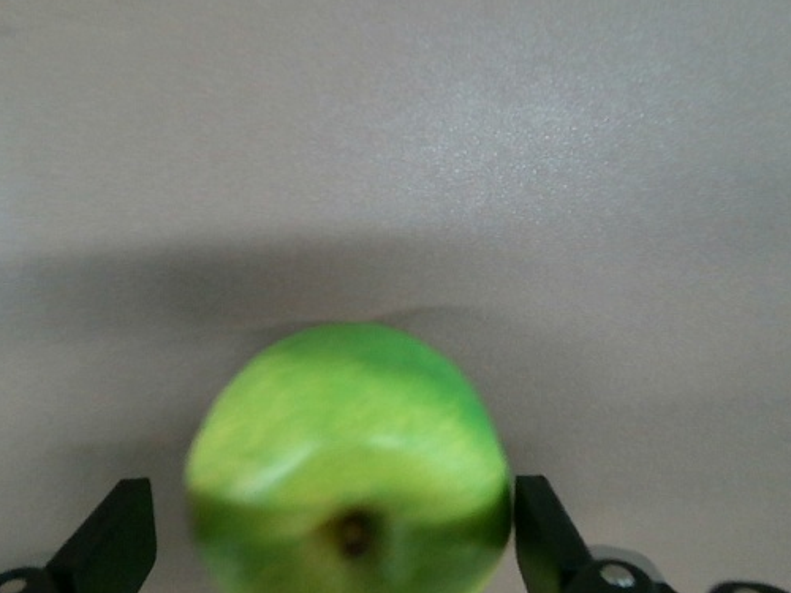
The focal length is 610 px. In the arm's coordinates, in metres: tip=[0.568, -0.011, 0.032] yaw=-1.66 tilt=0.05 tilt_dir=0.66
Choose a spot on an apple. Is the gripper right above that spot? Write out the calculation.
Apple: pixel (347, 478)
Going straight down, the gripper lands at: (333, 489)
Gap right in the picture ≈ 0.007 m
Gap up in the picture ≈ 0.017 m
Picture right, in the arm's axes = (cos(yaw), sin(yaw)) = (cos(-1.66), sin(-1.66)) = (-0.089, -0.996)
Picture up, in the arm's axes = (-sin(yaw), cos(yaw)) = (0.996, -0.089)
Move = gap right * picture right + gap up * picture up = 0.007 * (-0.089, -0.996) + 0.017 * (0.996, -0.089) = (0.016, -0.008) m
Target = tip + move = (0.568, -0.011) + (0.016, -0.008) = (0.584, -0.019) m
Distance to move = sqrt(0.016^2 + (-0.008)^2) = 0.018 m
Lined up (within 0.02 m)? 0.018 < 0.02, so yes
